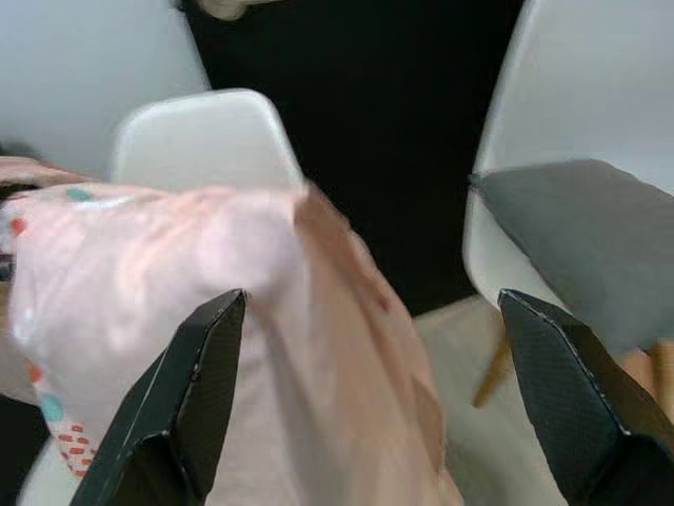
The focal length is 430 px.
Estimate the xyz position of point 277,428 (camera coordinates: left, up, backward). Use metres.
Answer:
(0.019, -0.056, -0.131)

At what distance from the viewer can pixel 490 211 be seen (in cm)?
81.8

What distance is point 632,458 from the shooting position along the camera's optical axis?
6.6 cm

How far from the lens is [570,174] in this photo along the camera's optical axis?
2.579ft

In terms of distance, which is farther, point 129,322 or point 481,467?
point 481,467

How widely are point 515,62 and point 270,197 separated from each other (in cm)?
83.3

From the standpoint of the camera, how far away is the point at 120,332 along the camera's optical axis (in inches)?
5.30

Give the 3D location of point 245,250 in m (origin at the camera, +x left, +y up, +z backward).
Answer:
(0.024, -0.001, -0.113)

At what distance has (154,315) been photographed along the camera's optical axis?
127mm

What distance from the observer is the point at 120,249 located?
14.4 cm

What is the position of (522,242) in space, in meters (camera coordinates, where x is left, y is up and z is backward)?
(-0.324, 0.008, -0.750)

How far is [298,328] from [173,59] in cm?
82.7

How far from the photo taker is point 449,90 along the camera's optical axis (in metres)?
0.858

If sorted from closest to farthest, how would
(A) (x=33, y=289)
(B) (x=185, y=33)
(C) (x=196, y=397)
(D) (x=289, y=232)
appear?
(C) (x=196, y=397)
(D) (x=289, y=232)
(A) (x=33, y=289)
(B) (x=185, y=33)

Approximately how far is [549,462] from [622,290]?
1.830 ft

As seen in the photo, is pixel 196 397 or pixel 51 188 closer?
pixel 196 397

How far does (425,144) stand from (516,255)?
29.8 centimetres

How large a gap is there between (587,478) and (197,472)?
6.8 cm

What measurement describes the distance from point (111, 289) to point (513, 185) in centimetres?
77.4

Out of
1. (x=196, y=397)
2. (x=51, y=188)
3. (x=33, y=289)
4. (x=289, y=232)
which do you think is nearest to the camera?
(x=196, y=397)

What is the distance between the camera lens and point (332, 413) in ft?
0.419

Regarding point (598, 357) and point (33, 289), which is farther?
point (33, 289)

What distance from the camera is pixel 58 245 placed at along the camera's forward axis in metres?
0.179
